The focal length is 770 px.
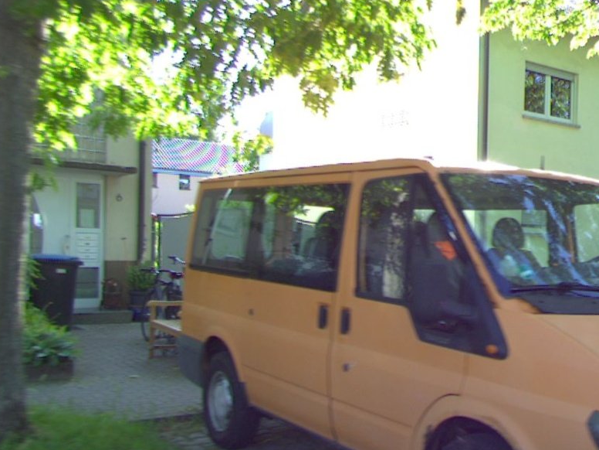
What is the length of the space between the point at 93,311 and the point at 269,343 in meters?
8.05

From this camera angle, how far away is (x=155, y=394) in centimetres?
742

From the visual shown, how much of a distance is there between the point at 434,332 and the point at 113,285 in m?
10.0

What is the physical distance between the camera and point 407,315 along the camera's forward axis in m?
3.67

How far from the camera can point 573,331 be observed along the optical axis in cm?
310

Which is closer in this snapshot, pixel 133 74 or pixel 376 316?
pixel 376 316

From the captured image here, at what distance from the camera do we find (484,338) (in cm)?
337

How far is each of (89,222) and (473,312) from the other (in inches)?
433

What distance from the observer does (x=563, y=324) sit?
3.14 m

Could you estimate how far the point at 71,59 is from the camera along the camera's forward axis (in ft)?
22.1

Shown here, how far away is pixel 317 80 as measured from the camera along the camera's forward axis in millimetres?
6398

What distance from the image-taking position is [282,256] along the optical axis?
16.6ft

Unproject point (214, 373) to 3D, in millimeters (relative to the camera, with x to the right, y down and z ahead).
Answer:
(-618, 1086, 6016)

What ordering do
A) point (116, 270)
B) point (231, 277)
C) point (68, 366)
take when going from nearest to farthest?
point (231, 277) < point (68, 366) < point (116, 270)

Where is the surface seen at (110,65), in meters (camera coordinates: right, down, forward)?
(-1.64, -1.36, 7.41)

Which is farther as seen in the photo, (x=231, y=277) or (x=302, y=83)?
(x=302, y=83)

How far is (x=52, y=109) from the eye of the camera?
722 cm

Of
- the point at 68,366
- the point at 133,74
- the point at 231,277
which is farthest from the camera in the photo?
the point at 68,366

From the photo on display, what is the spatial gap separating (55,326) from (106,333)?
67.1 inches

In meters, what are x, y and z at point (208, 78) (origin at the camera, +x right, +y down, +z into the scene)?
(-0.67, -1.09, 6.28)

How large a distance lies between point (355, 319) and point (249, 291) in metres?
1.36

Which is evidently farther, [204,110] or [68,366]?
[68,366]

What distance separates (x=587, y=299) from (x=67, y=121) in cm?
461
